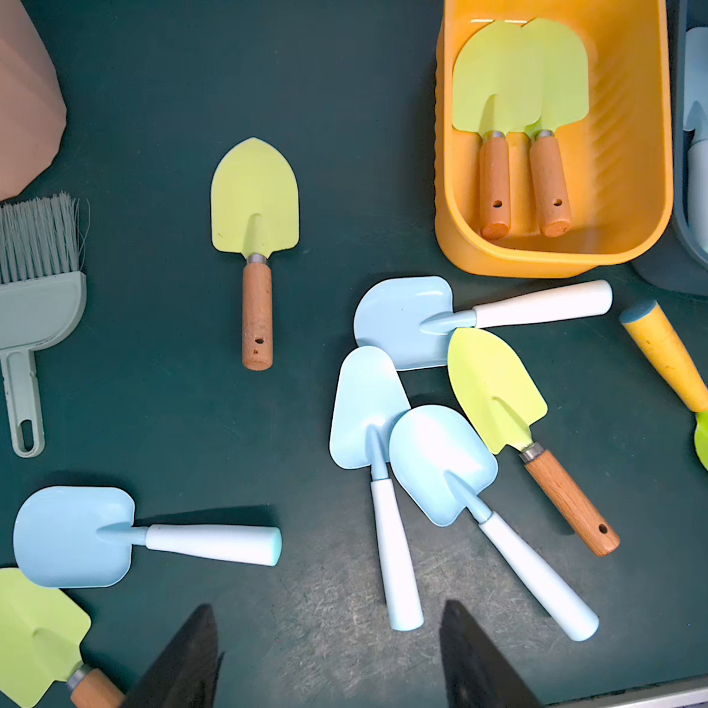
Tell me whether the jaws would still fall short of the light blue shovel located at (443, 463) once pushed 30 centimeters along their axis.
no

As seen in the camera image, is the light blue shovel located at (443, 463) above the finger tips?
yes

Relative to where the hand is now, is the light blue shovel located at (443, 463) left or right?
right

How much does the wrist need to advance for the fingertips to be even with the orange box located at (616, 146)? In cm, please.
30.2 centimeters

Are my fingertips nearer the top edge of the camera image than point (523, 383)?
no

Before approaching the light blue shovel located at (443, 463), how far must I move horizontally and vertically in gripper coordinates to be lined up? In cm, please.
right by 9.0 centimeters, down by 11.2 centimeters

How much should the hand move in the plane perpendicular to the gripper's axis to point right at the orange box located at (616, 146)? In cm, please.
right by 23.3 centimeters, up by 9.8 centimeters

